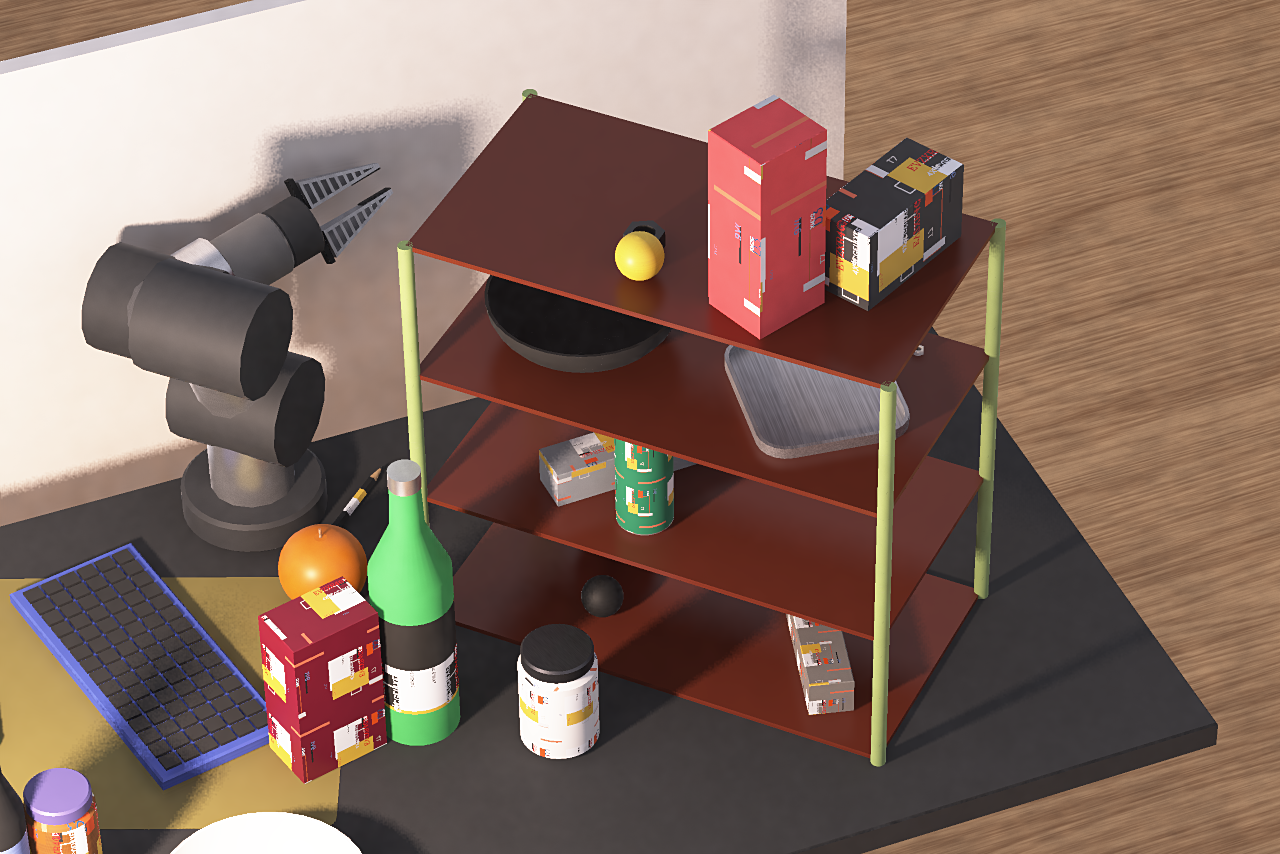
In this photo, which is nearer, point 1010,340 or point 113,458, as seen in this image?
point 113,458

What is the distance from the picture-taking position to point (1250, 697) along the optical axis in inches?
204.49

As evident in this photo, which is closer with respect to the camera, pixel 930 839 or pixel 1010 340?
pixel 930 839

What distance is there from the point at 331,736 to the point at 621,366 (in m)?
0.426

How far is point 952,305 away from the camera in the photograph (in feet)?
18.773

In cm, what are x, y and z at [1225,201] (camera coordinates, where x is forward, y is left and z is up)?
(587.1, -73.6, 28.4)

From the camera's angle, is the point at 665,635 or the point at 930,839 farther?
the point at 930,839

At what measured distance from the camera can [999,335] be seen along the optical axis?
4.194 meters

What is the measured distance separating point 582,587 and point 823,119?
66.4cm

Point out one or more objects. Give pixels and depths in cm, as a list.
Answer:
- box [767, 216]: 391.6 cm
- bottle [414, 617]: 415.8 cm

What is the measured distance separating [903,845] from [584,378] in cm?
102.9

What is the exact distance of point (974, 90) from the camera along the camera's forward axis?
6.054 m

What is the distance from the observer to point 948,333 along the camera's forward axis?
18.640 ft

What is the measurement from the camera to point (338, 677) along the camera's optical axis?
13.690 feet

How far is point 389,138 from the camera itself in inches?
181.48

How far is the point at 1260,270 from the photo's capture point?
5.765 metres

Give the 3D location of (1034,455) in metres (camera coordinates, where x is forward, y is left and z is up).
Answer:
(5.509, -0.466, -0.034)

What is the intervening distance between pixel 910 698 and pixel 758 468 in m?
0.326
